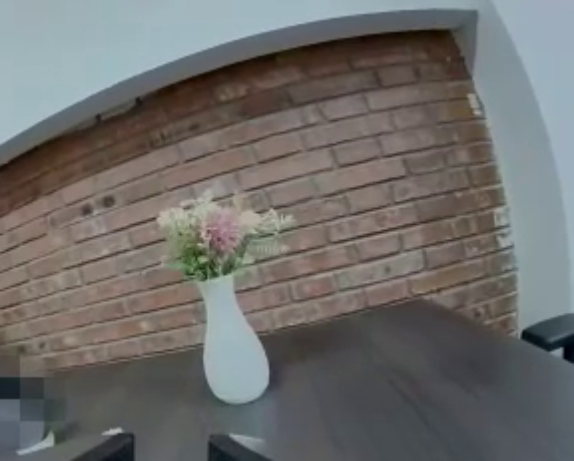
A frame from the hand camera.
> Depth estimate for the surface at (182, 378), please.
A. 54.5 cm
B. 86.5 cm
A.
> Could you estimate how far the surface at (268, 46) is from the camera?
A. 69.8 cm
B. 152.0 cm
A.
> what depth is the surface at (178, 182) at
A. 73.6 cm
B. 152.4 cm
A.
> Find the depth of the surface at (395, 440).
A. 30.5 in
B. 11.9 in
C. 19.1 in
B.
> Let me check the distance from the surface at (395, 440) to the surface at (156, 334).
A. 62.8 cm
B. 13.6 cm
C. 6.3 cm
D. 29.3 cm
A.
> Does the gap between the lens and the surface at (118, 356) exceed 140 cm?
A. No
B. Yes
A.
